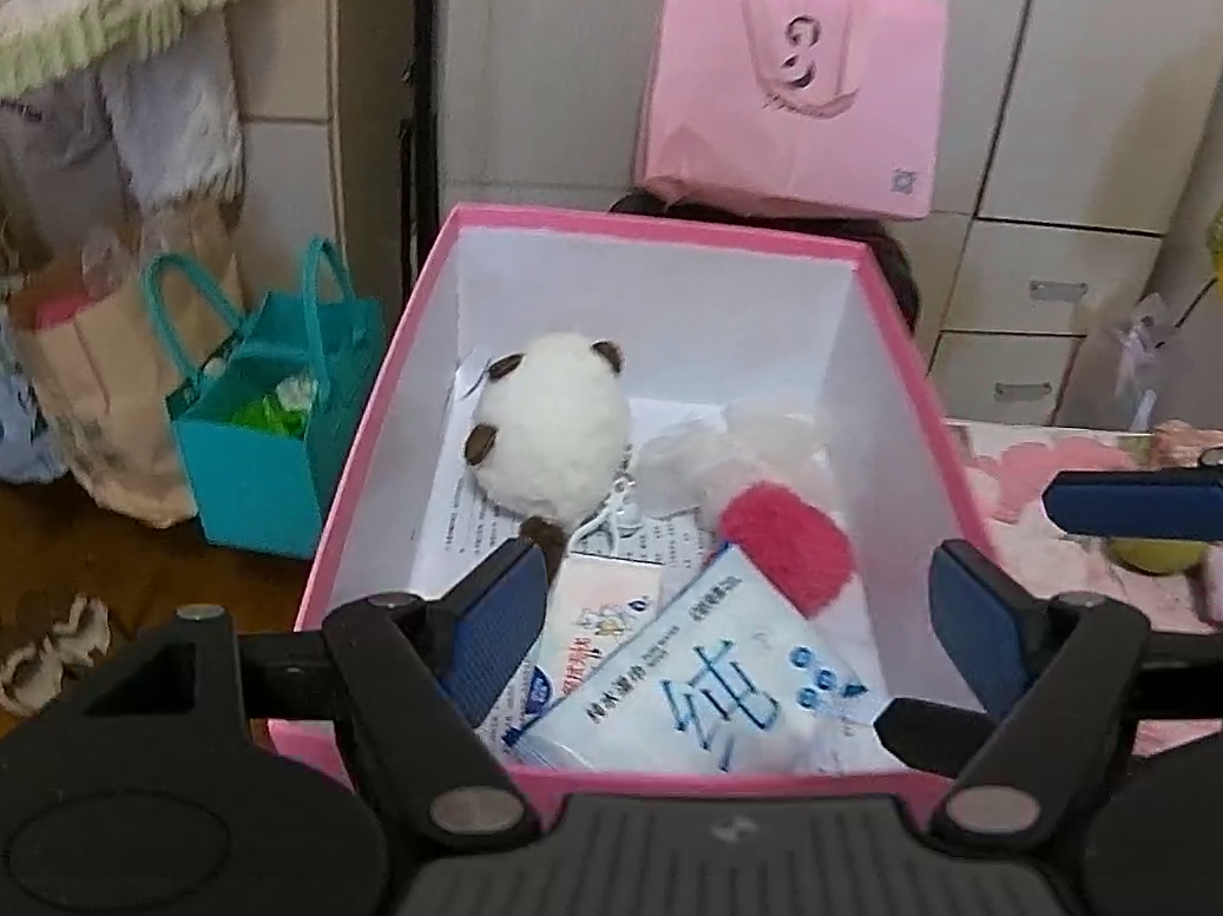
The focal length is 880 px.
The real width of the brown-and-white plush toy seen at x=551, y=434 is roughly 6 centimeters.
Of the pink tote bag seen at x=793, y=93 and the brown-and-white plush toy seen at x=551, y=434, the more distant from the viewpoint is the pink tote bag.
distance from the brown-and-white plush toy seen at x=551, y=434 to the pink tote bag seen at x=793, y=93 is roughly 63 centimeters
